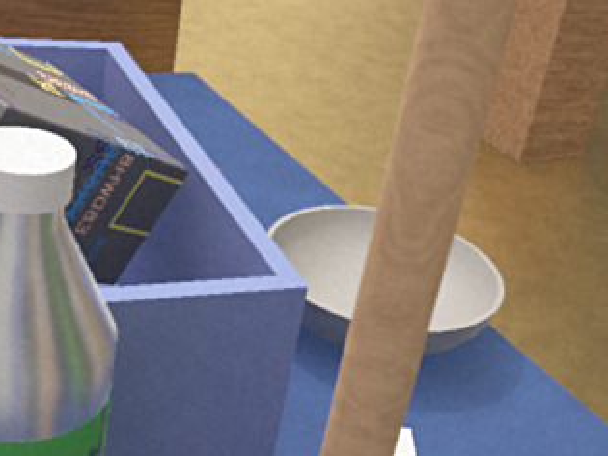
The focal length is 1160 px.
Which sits further from the lens, the bottle @ column 0, row 437 or the spot at pixel column 199, row 399?
spot at pixel column 199, row 399
Distance of the spot at pixel column 267, row 414 from the lens? (Unit: millimeters)
494
From the viewpoint of this shot, is the spot at pixel column 149, row 87 under 300 mm away?
No.
